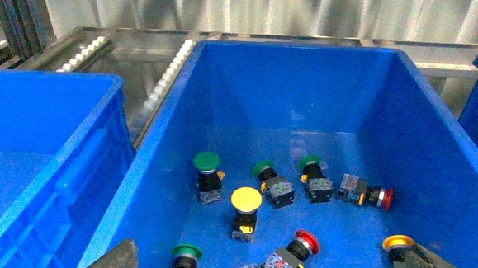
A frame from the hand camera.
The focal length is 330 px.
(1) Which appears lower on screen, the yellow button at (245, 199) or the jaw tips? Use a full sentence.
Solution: In the camera image, the jaw tips appear lower than the yellow button at (245, 199).
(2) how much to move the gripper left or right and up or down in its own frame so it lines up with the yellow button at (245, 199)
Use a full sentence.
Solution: To center the yellow button at (245, 199) on the tool axis, the gripper moves 0.2 cm to the right and 17.0 cm down.
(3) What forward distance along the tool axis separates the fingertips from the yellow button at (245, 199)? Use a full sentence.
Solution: Counting only the direction the gripper points, the yellow button at (245, 199) is ahead of the jaw tips by 28.7 cm.
